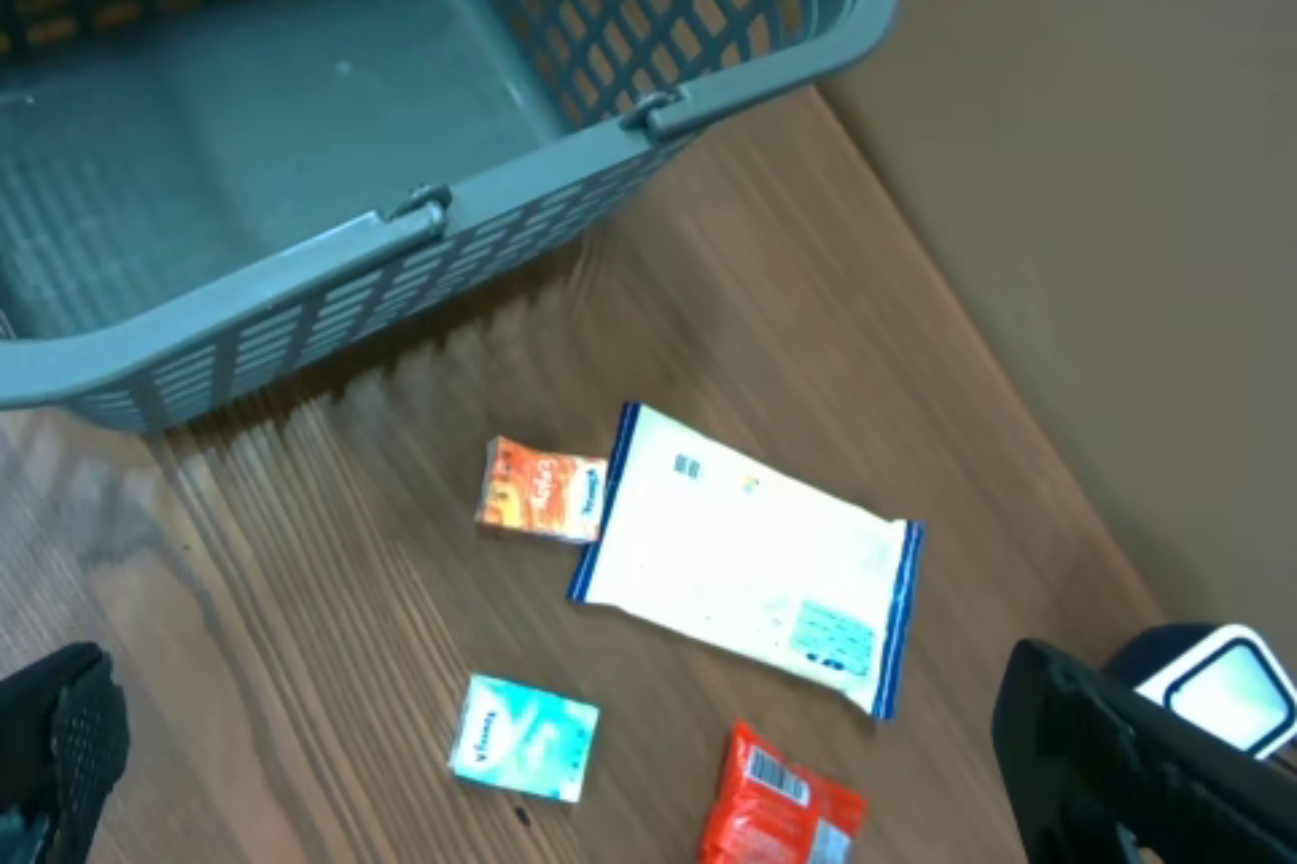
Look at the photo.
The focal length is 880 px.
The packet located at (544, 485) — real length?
Maybe 2.9 in.
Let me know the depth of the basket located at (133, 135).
That's 20.0 in.
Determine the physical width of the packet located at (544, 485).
About 1.8 in, judging by the image.
